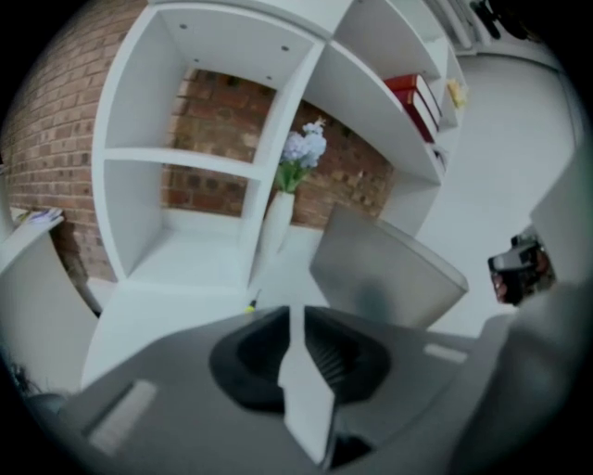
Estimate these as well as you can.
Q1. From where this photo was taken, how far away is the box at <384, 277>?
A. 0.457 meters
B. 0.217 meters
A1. B. 0.217 meters

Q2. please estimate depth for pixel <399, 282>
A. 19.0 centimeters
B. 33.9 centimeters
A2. A. 19.0 centimeters

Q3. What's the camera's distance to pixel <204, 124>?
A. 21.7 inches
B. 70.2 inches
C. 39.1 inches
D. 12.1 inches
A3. D. 12.1 inches

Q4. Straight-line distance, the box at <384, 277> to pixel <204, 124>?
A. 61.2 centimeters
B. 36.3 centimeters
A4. A. 61.2 centimeters

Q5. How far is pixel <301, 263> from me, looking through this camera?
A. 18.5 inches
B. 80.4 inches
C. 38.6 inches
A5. A. 18.5 inches

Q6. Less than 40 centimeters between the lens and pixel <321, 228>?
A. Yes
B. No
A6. B. No

